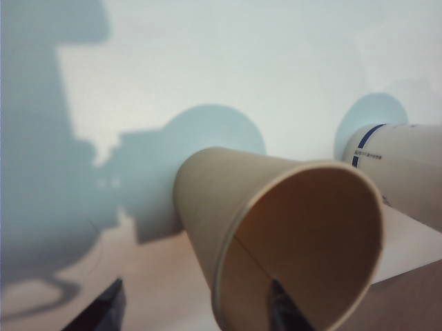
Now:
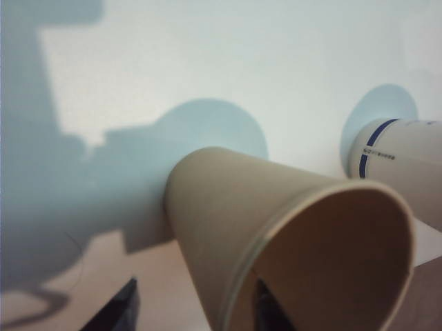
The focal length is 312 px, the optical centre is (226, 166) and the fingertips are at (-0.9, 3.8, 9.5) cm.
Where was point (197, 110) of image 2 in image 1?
[200, 115]
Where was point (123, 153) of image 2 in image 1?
[135, 153]
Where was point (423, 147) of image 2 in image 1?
[406, 147]
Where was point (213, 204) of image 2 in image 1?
[211, 188]
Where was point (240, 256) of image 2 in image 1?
[227, 224]
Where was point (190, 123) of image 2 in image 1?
[194, 126]
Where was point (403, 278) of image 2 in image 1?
[378, 252]
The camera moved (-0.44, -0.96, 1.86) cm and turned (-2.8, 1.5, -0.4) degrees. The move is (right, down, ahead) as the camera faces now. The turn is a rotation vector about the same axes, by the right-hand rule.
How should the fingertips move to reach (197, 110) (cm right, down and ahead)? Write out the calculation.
In image 1: (200, 115)
Lens distortion: small
With the camera's turn undone = (200, 115) rotated by (2.8, -1.5, 0.4) degrees = (192, 99)
Shift in y = 99 - 110 = -11 px
Pixels from centre = 99 - 166 = -67 px
Depth = (focal length * move down - pixels from centre * move ahead) / shift = (312 * (-0.96) - (-67) * 1.86) / (-11) = (-299.52 - (-124.62)) / (-11) = -174.9 / (-11) = 15.9 cm
Right of the camera = (x - centre x) * depth / focal length = (197 - 226) * 15.9 / 312 = -1.5 cm
Down from the camera = (y - centre y) * depth / focal length = (110 - 166) * 15.9 / 312 = -2.9 cm
From the fingertips = (right, down, depth) - fingertips = (-1.5, -2.9, 15.9) - (-0.9, 3.8, 9.5) = (-0.6, -6.7, 6.4) cm
Would closing now pinch that exact spot? no
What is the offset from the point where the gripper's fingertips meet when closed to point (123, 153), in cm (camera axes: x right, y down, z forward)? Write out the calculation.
In image 1: (135, 153)
Lens distortion: small
With the camera's turn undone = (135, 153) rotated by (2.8, -1.5, 0.4) degrees = (126, 137)
Shift in y = 137 - 153 = -16 px
Pixels from centre = 137 - 166 = -29 px
Depth = (focal length * move down - pixels from centre * move ahead) / shift = (312 * (-0.96) - (-29) * 1.86) / (-16) = (-299.52 - (-53.94)) / (-16) = -245.58 / (-16) = 15.3 cm
Right of the camera = (x - centre x) * depth / focal length = (123 - 226) * 15.3 / 312 = -5.1 cm
Down from the camera = (y - centre y) * depth / focal length = (153 - 166) * 15.3 / 312 = -0.6 cm
From the fingertips = (right, down, depth) - fingertips = (-5.1, -0.6, 15.3) - (-0.9, 3.8, 9.5) = (-4.2, -4.4, 5.8) cm
Would closing now pinch that exact spot? no
